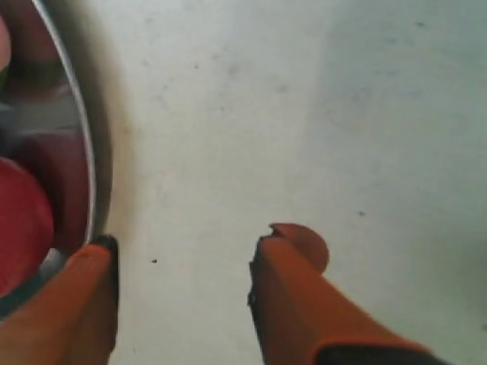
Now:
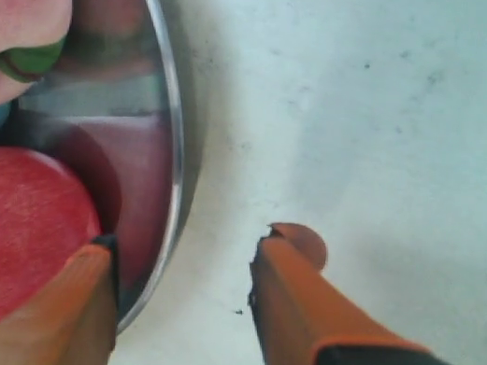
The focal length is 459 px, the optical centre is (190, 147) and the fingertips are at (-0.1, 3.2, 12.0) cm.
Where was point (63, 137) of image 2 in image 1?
[20, 146]
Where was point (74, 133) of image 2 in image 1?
[27, 142]
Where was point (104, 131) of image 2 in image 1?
[47, 139]
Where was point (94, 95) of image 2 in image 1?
[38, 113]
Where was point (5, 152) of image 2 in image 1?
out of view
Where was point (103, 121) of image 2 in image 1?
[46, 132]
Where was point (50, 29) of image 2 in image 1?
out of view
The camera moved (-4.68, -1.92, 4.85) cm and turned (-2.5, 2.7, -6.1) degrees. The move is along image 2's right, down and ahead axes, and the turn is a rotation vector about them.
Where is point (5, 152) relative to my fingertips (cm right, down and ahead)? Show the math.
Match in image 1: out of view, so can't triangulate
Depth by eye ≈ 18.2 cm
Right of the camera = (x − centre x) × depth / focal length = (5 − 190) × 18.2 / 459 = -7.3 cm
Down from the camera = (y − centre y) × depth / focal length = (152 − 147) × 18.2 / 459 = 0.2 cm
Offset = (right, down, depth) − fingertips = (-7.3, 0.2, 18.2) − (-0.1, 3.2, 12.0) = (-7.2, -3.0, 6.2) cm
Would the fingertips close on that exact spot? no
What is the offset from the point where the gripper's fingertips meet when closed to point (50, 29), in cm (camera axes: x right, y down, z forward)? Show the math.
Match in image 1: out of view, so can't triangulate
Depth by eye ≈ 15.6 cm
Right of the camera = (x − centre x) × depth / focal length = (50 − 190) × 15.6 / 459 = -4.8 cm
Down from the camera = (y − centre y) × depth / focal length = (29 − 147) × 15.6 / 459 = -4.0 cm
Offset = (right, down, depth) − fingertips = (-4.8, -4.0, 15.6) − (-0.1, 3.2, 12.0) = (-4.7, -7.2, 3.6) cm
Would the fingertips close on that exact spot? no
